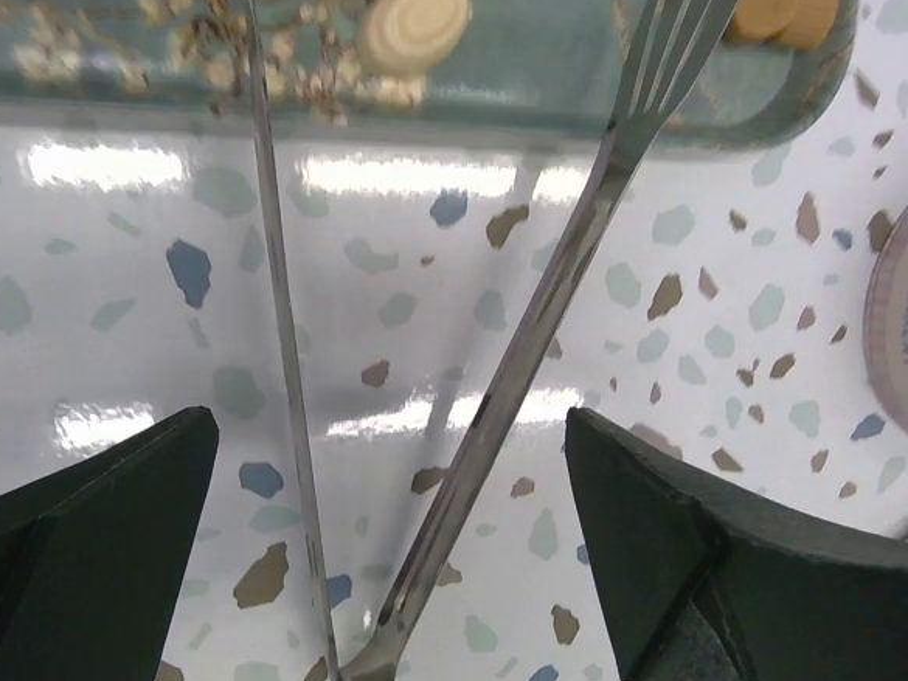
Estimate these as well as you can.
Input: How much lateral travel brings the tool tip in line with the teal floral tray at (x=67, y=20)? I need it in inches. Number only. Use signs: + is left.
Output: 3.6
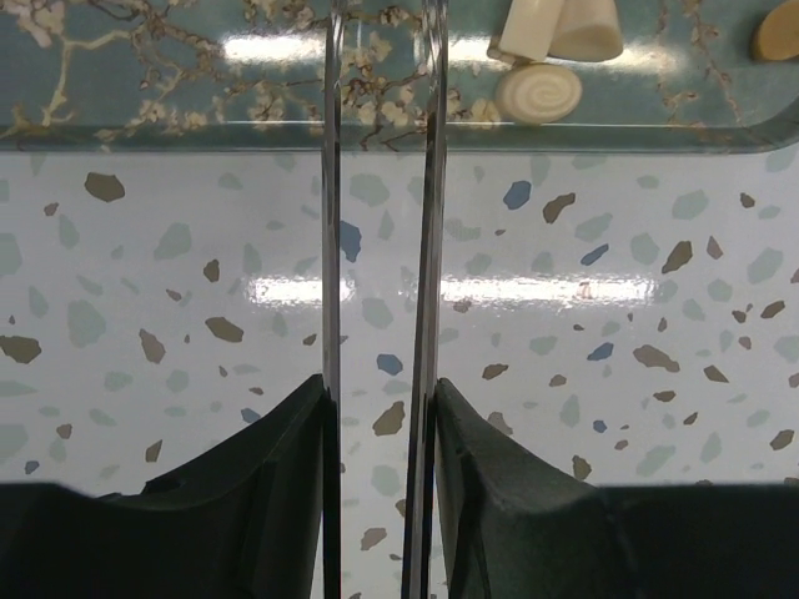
Input: How much lateral travel brings the tool tip in line with the blossom-patterned tray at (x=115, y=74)? I need it in inches. Number only. Count left as positive.
Output: 4.8
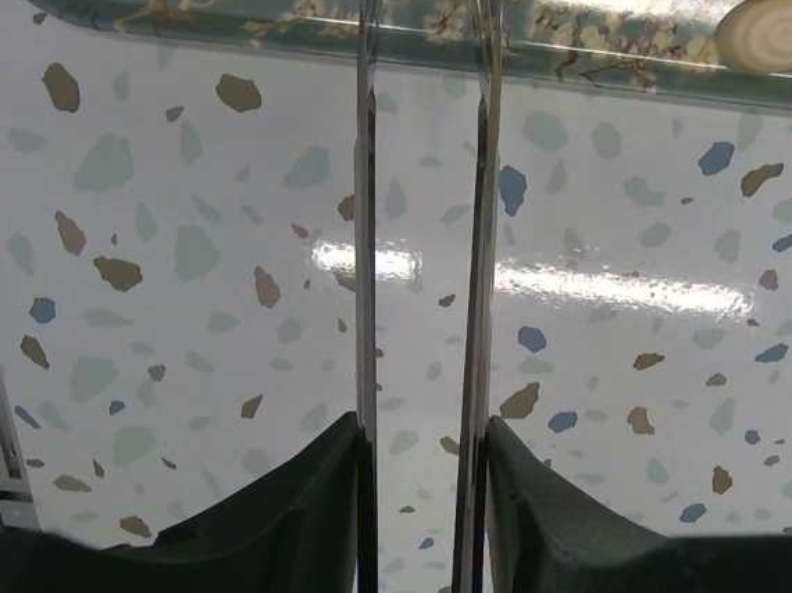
Input: How much lateral travel brings the tool tip in line with the teal floral tray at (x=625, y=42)? I need it in inches. Number only. Use signs: + is left.
Output: -3.0
